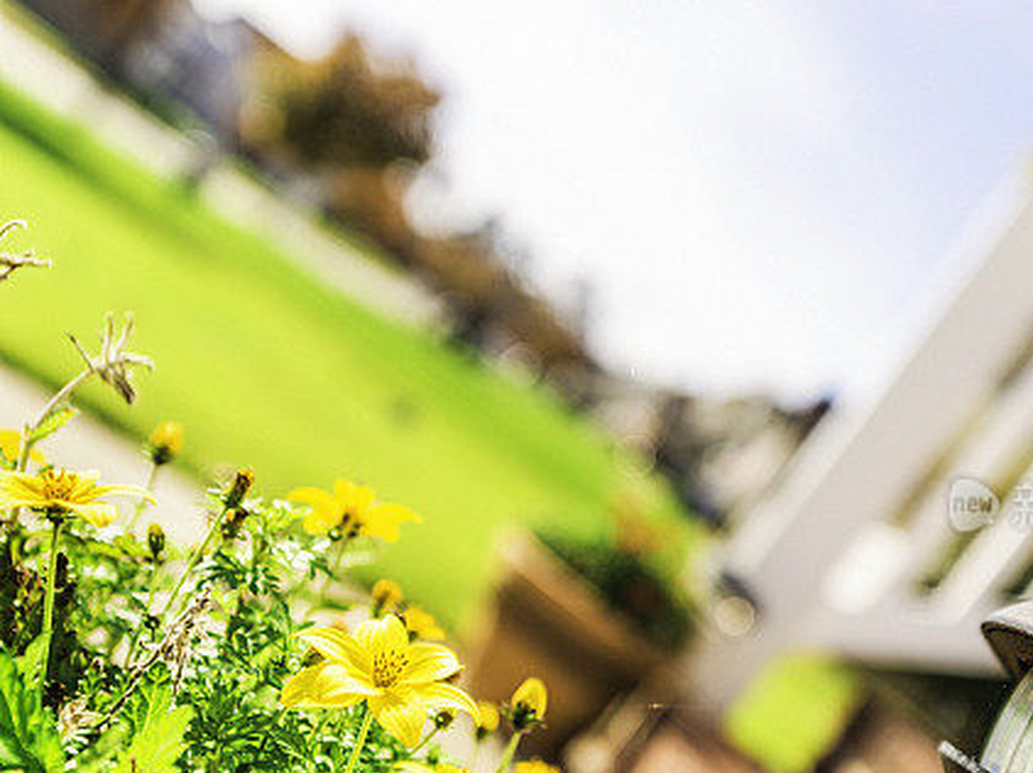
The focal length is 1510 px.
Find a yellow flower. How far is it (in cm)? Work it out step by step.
Position in the image: (378, 676)
Opposite edges: (292, 673), (471, 698)
Span in the image = √((471 - 292)² + (698 - 673)²) = 181 px
True span ≈ 3.8 cm
Depth = focal length × true span / span in the image = 1510 × 3.8 / 181 = 31.7 cm
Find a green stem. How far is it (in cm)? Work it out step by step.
Position in the image: (47, 605)
Opposite edges: (40, 698), (55, 514)
Span in the image = √((55 - 40)² + (698 - 514)²) = 185 px
True span ≈ 3.9 cm
Depth = focal length × true span / span in the image = 1510 × 3.9 / 185 = 31.8 cm
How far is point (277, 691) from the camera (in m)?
0.358
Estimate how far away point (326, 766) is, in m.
0.348
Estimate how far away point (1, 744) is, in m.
0.307
